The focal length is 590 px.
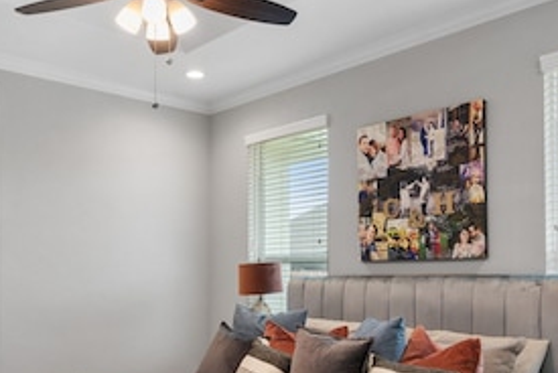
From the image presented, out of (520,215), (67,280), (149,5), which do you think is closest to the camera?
(149,5)

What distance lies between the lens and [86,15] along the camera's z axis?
3843 millimetres

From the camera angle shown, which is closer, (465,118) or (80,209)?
(465,118)

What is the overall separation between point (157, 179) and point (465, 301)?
9.40 ft

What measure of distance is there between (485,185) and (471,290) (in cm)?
63

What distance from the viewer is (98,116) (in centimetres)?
481

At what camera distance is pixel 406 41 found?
13.2 ft

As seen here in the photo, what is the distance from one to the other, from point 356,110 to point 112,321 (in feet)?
8.21

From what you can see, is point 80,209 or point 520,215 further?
point 80,209

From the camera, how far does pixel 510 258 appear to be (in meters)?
3.37

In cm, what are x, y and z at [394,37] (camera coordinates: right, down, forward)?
(73, -93, 406)

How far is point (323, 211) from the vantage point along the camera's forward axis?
14.8ft

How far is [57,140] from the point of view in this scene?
4.54 meters

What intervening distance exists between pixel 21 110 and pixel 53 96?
0.29 metres

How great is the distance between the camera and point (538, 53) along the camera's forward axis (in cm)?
342

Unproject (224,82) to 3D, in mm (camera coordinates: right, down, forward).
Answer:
(-457, -812, 4941)

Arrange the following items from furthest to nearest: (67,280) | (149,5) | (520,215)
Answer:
(67,280)
(520,215)
(149,5)

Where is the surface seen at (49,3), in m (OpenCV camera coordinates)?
(-0.94, -0.73, 2.51)

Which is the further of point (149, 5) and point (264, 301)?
point (264, 301)

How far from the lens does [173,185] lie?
17.1 ft

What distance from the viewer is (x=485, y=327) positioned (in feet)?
10.4

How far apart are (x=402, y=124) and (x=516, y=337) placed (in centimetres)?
154

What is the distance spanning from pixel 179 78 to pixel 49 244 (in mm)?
1655
